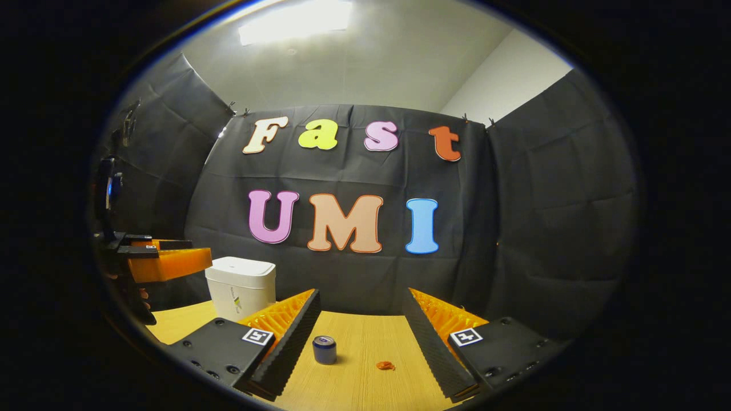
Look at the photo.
### Where in the image do you see a can, and how far from the camera (in centimetres)?
(324, 349), 35.6 cm

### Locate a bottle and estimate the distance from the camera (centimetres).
I'd need a view that shows the bottle, and this one doesn't.

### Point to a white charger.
There isn't a white charger in this view.

### Checking: how far is point (381, 189) from my camera right now (centimetres)? Tell me briefly.
Maybe 95.1 cm.

